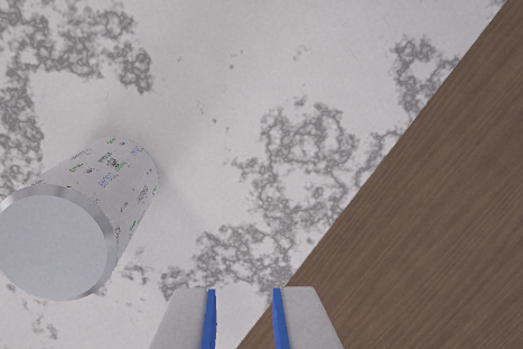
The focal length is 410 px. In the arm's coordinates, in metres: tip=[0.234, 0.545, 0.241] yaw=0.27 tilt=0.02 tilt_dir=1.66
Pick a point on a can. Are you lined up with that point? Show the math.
Can: at (74, 220)
Where the gripper would land: (239, 131)
Offset right in the image ≈ -0.083 m
Offset up in the image ≈ -0.019 m
Image right, in the arm's axes = (cos(yaw), sin(yaw)) = (cos(0.27), sin(0.27)) = (0.964, 0.267)
Image up, in the arm's axes = (-sin(yaw), cos(yaw)) = (-0.267, 0.964)
Move = offset right * image right + offset up * image up = -0.083 * (0.964, 0.267) + (-0.019) * (-0.267, 0.964) = (-0.075, -0.040) m
Target = tip + move = (0.234, 0.545) + (-0.075, -0.040) = (0.159, 0.505) m
Length of the move = sqrt((-0.075)^2 + (-0.040)^2) = 0.085 m
Lined up (within 0.02 m)? 0.085 >= 0.02, so no
